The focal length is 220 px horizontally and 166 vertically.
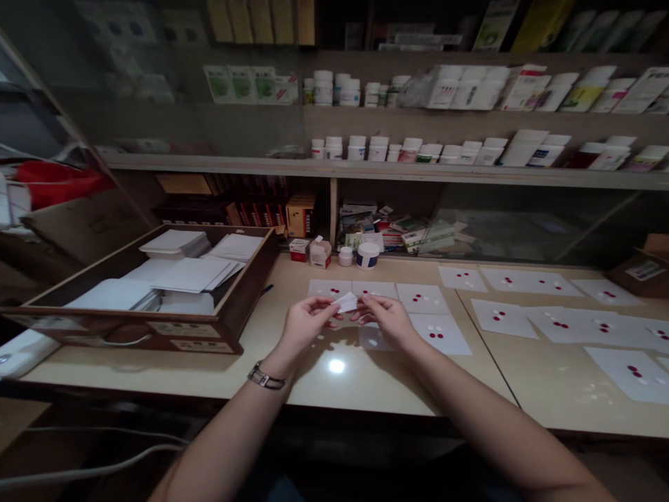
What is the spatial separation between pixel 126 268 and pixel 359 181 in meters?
0.741

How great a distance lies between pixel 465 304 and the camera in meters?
0.487

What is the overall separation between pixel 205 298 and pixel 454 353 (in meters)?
0.463

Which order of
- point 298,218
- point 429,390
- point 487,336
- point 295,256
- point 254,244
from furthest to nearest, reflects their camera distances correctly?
point 298,218 > point 295,256 > point 254,244 > point 487,336 > point 429,390

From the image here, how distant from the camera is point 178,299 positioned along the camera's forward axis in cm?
41.8

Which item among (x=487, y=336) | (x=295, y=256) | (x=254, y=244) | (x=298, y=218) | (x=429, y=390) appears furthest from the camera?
(x=298, y=218)

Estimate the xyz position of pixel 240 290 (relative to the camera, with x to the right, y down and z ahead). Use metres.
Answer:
(-0.164, 0.091, 0.384)

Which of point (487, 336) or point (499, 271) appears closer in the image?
point (487, 336)

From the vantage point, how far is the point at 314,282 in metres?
0.535

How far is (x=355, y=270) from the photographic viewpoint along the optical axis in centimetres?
58.1

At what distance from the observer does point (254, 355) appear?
14.71 inches

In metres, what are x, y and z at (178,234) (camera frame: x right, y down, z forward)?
(-0.387, -0.054, 0.543)

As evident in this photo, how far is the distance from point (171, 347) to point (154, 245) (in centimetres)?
30.1

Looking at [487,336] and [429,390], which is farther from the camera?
[487,336]

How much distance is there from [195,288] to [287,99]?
1.666 feet

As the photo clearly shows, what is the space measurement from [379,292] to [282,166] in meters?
0.415

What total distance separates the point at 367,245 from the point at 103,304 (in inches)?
20.35

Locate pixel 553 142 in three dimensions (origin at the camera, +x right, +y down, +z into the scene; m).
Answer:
(0.400, -0.265, 0.402)

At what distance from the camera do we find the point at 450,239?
2.043 ft

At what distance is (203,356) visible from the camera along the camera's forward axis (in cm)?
37.4

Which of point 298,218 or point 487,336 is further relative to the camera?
point 298,218

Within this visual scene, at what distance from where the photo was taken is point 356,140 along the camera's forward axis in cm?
42.9

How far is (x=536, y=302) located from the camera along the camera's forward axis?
503 mm
